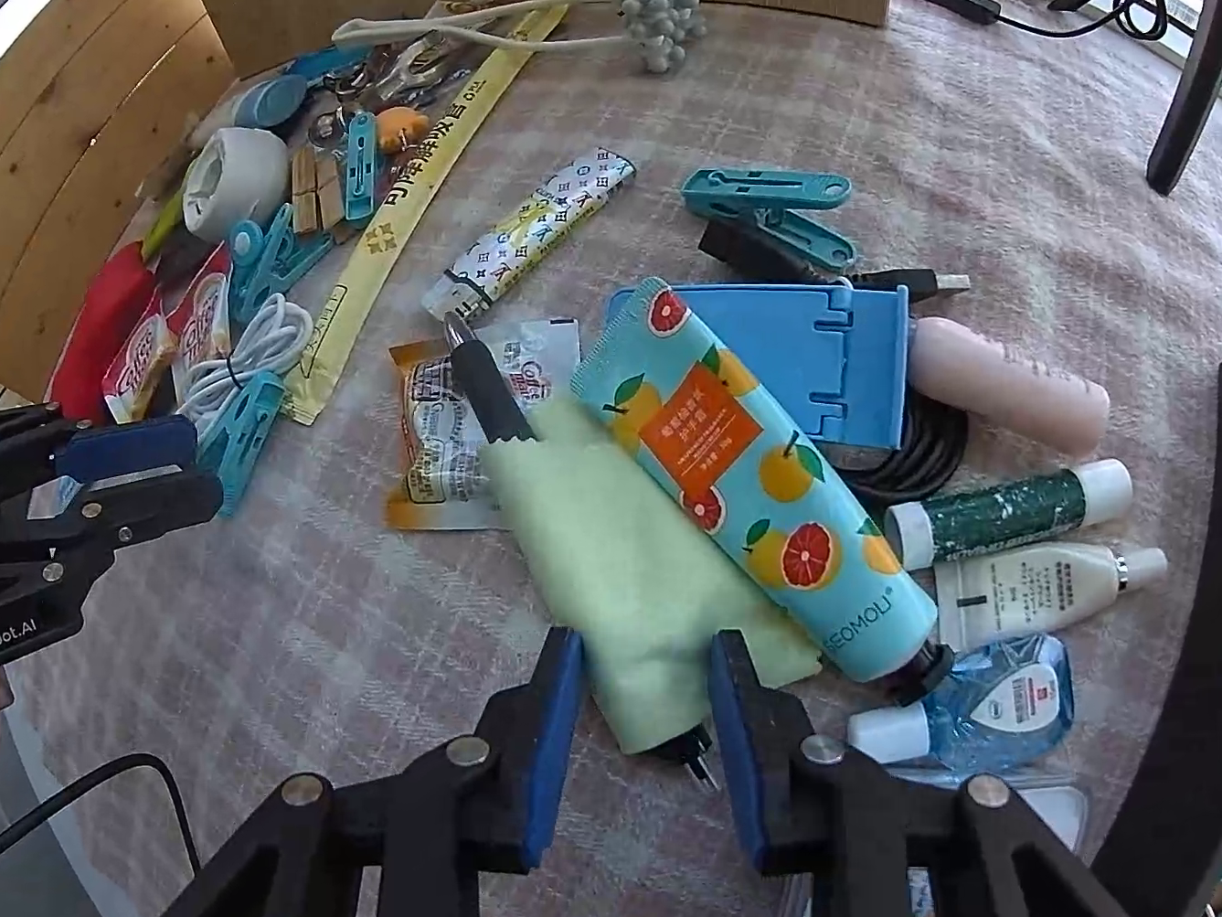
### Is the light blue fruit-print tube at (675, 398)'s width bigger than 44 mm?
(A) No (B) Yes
(A)

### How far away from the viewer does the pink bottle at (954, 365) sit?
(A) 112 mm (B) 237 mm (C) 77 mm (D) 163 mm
(A)

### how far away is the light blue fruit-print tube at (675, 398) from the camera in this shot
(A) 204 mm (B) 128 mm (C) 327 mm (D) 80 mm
(B)

